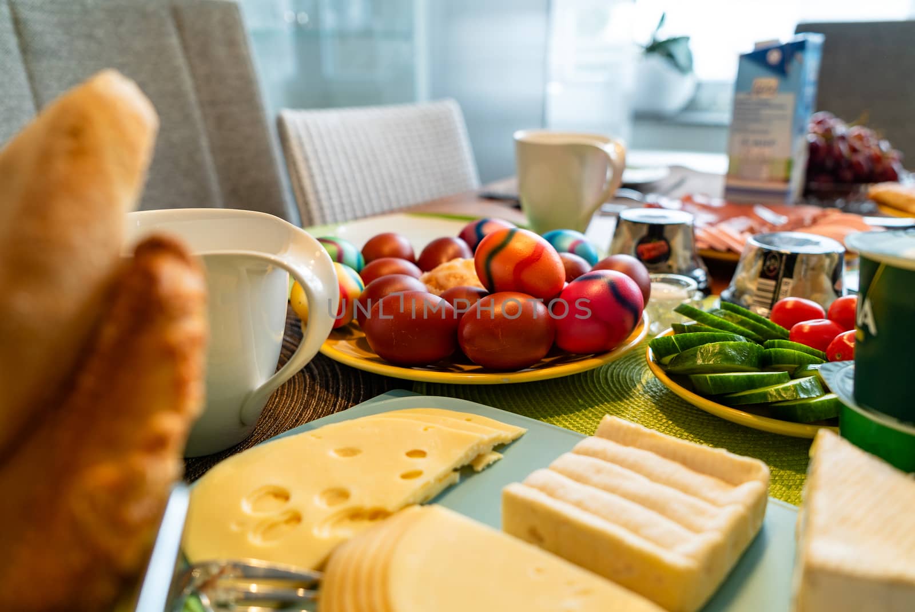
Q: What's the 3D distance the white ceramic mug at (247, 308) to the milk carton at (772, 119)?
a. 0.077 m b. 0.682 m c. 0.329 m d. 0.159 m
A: b. 0.682 m
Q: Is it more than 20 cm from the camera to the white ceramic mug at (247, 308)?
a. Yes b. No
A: a. Yes
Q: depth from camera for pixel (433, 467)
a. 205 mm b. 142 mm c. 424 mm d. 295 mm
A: c. 424 mm
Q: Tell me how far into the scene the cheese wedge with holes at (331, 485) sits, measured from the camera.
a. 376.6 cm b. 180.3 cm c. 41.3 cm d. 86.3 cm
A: c. 41.3 cm
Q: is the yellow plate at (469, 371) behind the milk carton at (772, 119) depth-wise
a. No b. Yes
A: a. No
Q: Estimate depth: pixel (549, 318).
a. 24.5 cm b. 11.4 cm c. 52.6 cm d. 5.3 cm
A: c. 52.6 cm
